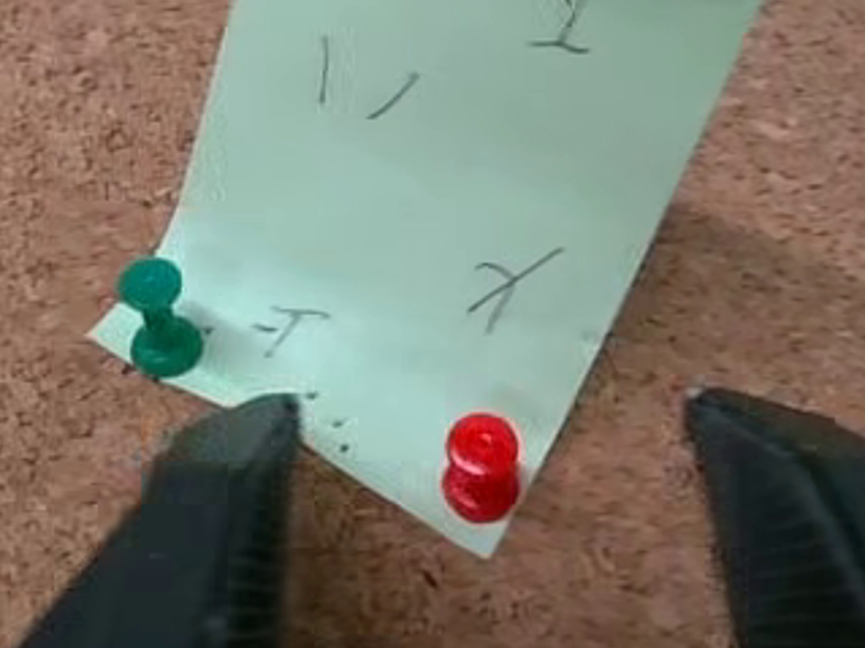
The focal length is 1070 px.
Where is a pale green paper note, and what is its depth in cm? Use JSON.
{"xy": [484, 139], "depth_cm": 11.3}
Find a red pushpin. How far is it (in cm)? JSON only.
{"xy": [478, 464], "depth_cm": 10.2}
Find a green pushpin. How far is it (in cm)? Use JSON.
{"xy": [161, 318], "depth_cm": 11.2}
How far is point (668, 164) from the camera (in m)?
0.106
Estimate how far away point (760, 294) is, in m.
0.128
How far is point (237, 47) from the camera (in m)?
0.120
